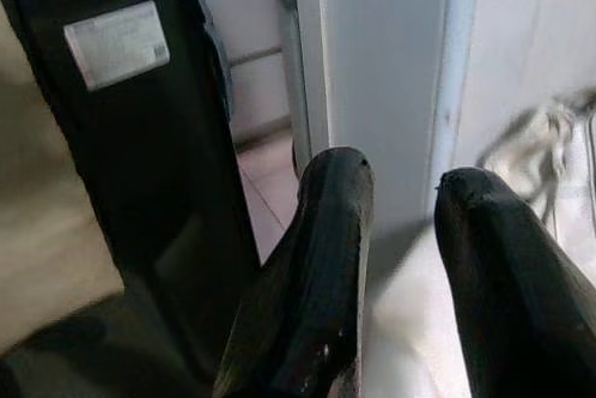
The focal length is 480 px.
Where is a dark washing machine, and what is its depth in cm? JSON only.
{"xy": [107, 13], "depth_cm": 32.6}
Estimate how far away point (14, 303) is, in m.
0.368
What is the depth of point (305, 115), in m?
0.415
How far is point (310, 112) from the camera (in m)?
0.397
